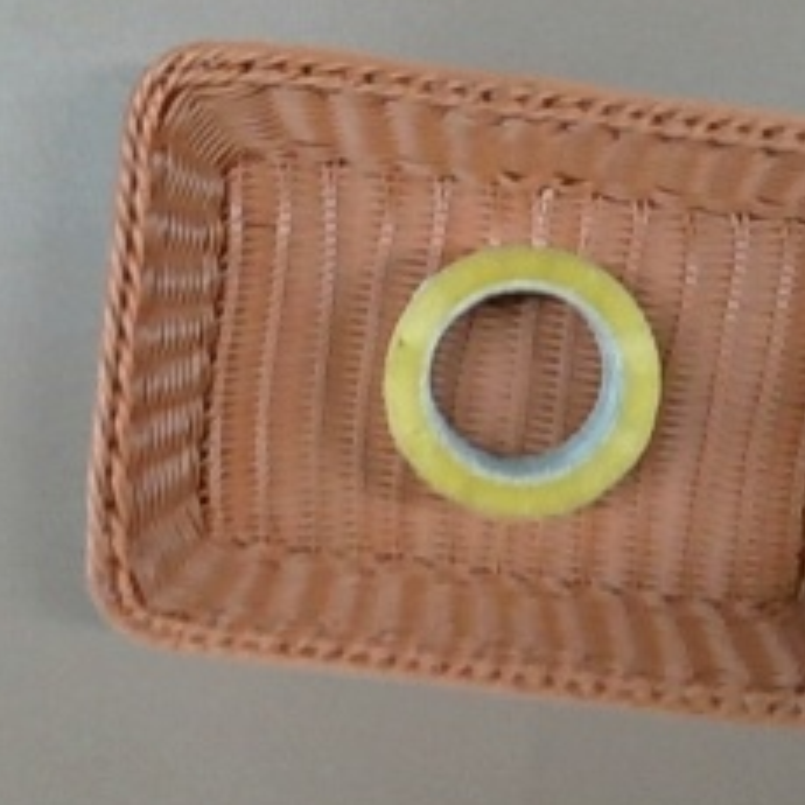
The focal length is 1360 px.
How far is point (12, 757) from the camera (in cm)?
62.2
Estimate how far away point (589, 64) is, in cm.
59.3
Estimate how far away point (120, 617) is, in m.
0.557
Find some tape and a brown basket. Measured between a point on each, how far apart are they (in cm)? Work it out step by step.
Tape: at (533, 484), depth ≈ 56.1 cm
Brown basket: at (796, 257), depth ≈ 59.9 cm
Gap across the image ≈ 15.4 cm
Depth gap = 59.9 - 56.1 = 3.8 cm
Distance = √(gap across the image² + depth gap²) = √(15.4² + 3.8²) = 15.9 cm
